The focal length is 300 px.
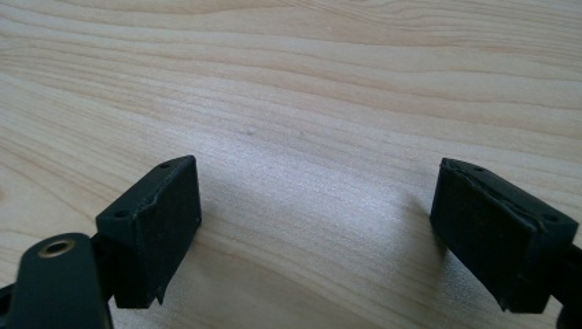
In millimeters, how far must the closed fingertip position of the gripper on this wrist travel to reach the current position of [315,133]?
19

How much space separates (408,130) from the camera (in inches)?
4.63

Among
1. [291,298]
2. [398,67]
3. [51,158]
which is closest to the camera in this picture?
[291,298]

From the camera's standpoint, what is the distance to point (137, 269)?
2.48 inches

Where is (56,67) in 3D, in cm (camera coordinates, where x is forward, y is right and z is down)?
(13.2, -10.4, -4.3)

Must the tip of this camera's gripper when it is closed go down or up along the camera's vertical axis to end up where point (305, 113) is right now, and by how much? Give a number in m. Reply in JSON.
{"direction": "up", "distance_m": 0.027}

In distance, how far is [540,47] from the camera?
0.455ft

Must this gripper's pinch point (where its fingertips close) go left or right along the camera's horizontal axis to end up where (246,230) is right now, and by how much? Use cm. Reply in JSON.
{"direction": "left", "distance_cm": 2.4}

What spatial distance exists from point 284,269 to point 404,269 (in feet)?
0.12

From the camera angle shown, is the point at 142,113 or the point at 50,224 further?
the point at 142,113

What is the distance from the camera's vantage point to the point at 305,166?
0.363 ft

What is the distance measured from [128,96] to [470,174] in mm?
128

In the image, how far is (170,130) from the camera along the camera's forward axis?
118 millimetres

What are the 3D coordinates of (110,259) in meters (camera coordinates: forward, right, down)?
(0.062, -0.038, 0.020)

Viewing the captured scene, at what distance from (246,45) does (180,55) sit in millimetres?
30

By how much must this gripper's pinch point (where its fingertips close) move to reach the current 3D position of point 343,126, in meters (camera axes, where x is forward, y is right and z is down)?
(0.006, 0.012, -0.021)

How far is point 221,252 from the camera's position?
9.7cm

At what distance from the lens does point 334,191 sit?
10.6cm

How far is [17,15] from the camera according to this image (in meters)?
0.15

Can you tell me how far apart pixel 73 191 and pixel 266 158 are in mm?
70

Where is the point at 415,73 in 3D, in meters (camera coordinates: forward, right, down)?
(0.131, 0.055, -0.040)

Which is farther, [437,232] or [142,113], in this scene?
[142,113]

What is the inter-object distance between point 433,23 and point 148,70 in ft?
0.45

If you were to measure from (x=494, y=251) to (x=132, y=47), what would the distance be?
15.8cm

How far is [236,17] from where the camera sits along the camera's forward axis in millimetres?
147

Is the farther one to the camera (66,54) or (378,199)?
(66,54)

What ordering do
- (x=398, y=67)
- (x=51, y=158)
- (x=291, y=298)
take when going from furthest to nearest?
(x=398, y=67)
(x=51, y=158)
(x=291, y=298)
